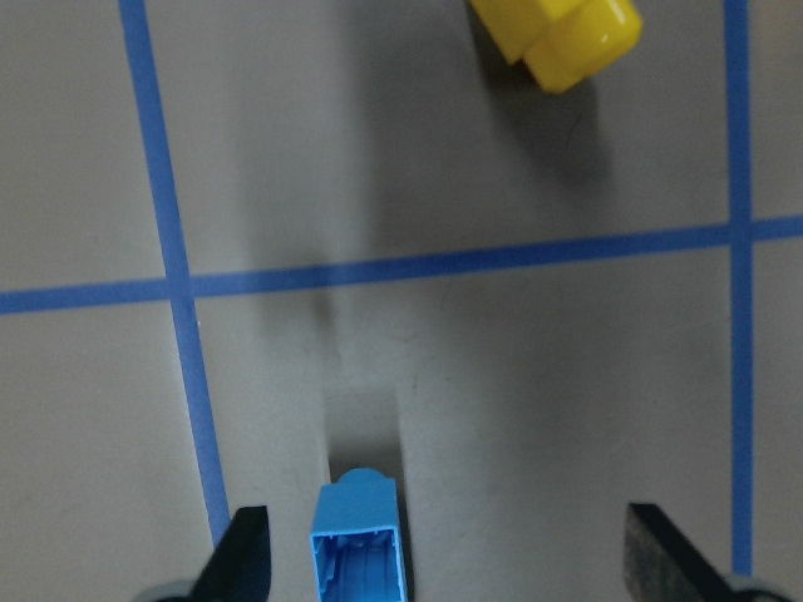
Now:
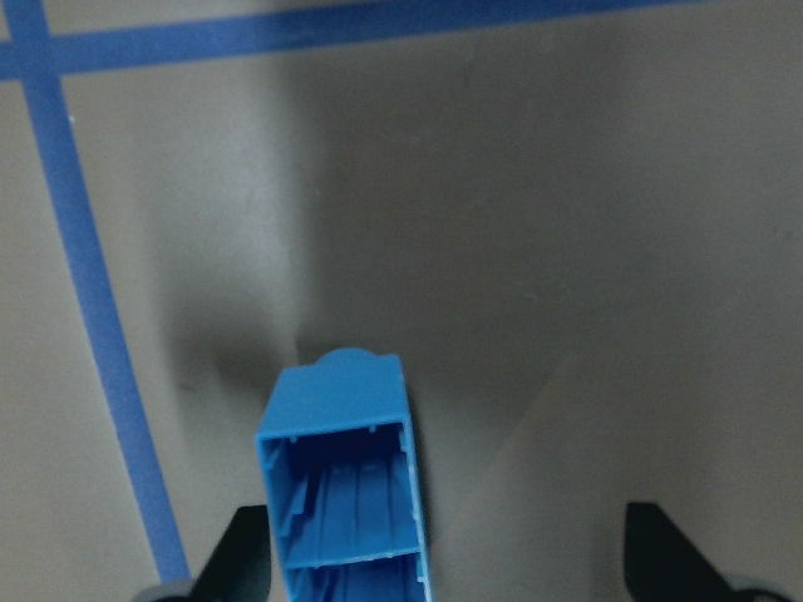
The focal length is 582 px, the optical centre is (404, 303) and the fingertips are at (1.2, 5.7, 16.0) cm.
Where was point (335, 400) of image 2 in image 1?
[353, 509]
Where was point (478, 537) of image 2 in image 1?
[447, 596]
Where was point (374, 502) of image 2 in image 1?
[376, 573]
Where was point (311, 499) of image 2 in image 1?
[338, 569]
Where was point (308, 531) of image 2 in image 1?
[336, 589]
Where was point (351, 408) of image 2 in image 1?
[362, 515]
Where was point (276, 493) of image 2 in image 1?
[319, 567]
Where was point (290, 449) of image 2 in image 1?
[328, 541]
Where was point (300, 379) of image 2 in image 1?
[333, 493]
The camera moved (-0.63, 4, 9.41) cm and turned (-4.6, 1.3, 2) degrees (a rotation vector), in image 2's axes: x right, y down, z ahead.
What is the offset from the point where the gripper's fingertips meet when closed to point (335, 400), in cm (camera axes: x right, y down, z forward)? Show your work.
Match in image 1: (353, 509)
Lens distortion: small
With the camera's turn undone = (353, 509) rotated by (4.6, -1.3, -2) degrees = (347, 460)
Parallax in y = 460 − 400 = 60 px
Pixels from centre = 460 − 303 = 157 px
Depth = (focal length × move down − pixels from centre × move ahead) / parallax = (582 × 4 − 157 × 9.41) / 60 = (2328 − 1477.37) / 60 = 850.63 / 60 = 14.2 cm
Right of the camera = (x − centre x) × depth / focal length = (335 − 404) × 14.2 / 582 = -1.7 cm
Down from the camera = (y − centre y) × depth / focal length = (400 − 303) × 14.2 / 582 = 2.4 cm
From the fingertips = (right, down, depth) − fingertips = (-1.7, 2.4, 14.2) − (1.2, 5.7, 16.0) = (-2.9, -3.3, -1.8) cm
Between the fingers? no
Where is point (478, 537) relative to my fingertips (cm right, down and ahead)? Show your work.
Match in image 1: (447, 596)
Lens distortion: small
With the camera's turn undone = (447, 596) rotated by (4.6, -1.3, -2) degrees = (441, 538)
Parallax in x = 441 − 478 = -37 px
Pixels from centre = 441 − 404 = 37 px
Depth = (focal length × move right − pixels from centre × move ahead) / parallax = (582 × (-0.63) − 37 × 9.41) / (-37) = (-366.66 − 348.17) / (-37) = -714.83 / (-37) = 19.3 cm
Right of the camera = (x − centre x) × depth / focal length = (478 − 404) × 19.3 / 582 = 2.5 cm
Down from the camera = (y − centre y) × depth / focal length = (537 − 303) × 19.3 / 582 = 7.8 cm
From the fingertips = (right, down, depth) − fingertips = (2.5, 7.8, 19.3) − (1.2, 5.7, 16.0) = (1.3, 2.1, 3.3) cm
Between the fingers? no
